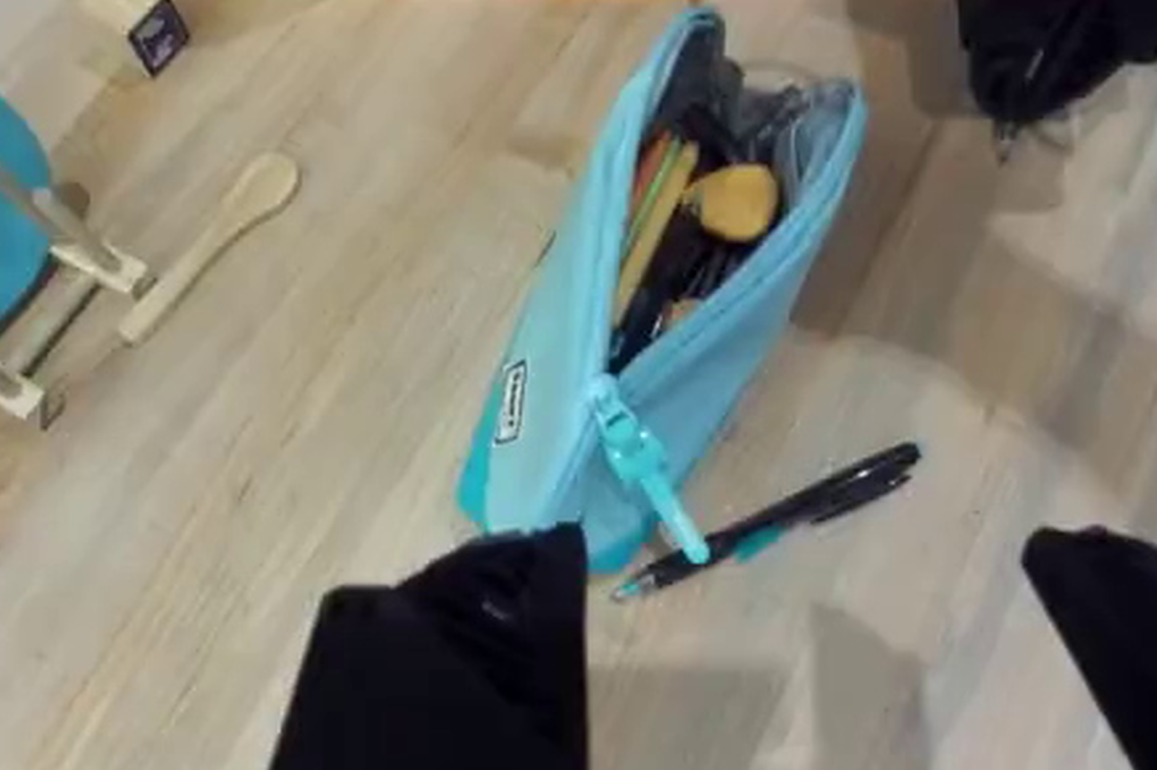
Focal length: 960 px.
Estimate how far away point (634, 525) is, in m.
0.374
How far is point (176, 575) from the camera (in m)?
0.399
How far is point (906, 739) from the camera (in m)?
0.386
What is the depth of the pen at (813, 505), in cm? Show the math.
True size: about 14.3 cm
Edges: (617, 600), (920, 454)
Size in pixels = sqrt((920 - 617)^2 + (600 - 454)^2) = 336 px
Depth = focal length * true size / size in pixels = 960 * 14.3 / 336 = 40.9 cm
